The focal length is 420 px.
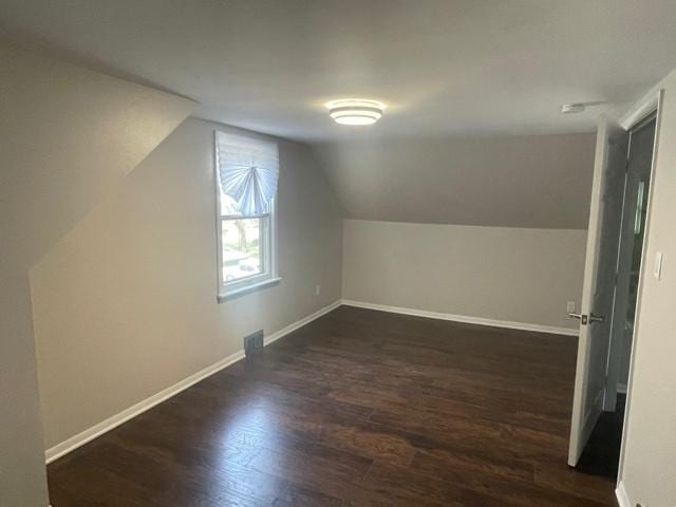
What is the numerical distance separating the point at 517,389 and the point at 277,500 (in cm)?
213

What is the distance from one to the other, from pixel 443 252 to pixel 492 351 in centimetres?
142

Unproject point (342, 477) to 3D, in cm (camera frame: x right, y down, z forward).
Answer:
(3, 120, 227)

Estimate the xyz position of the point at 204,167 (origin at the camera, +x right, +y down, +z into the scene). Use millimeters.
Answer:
(-1027, -661, 3258)

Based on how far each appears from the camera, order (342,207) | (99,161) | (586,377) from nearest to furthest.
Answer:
(99,161), (586,377), (342,207)

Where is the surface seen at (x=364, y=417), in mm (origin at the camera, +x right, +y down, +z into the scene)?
(183, 1117, 2883)

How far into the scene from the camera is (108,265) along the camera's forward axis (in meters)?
2.61

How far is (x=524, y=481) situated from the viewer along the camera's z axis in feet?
7.40

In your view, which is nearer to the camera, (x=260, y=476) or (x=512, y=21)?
(x=512, y=21)

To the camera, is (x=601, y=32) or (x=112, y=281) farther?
(x=112, y=281)

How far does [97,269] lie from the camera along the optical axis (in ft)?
8.36

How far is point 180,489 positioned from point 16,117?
6.05 feet

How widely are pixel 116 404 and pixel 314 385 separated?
139cm

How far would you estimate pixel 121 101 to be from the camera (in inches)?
80.4

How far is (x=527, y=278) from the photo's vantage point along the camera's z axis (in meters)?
4.81

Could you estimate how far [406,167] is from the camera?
434cm

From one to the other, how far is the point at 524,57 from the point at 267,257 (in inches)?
121

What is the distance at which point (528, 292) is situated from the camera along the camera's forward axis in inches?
190

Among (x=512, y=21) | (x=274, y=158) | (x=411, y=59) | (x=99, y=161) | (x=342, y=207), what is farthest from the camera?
(x=342, y=207)

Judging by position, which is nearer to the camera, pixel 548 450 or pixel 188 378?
pixel 548 450

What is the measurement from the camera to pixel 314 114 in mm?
2861

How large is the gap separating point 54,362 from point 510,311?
4.42m

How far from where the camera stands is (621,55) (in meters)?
1.58
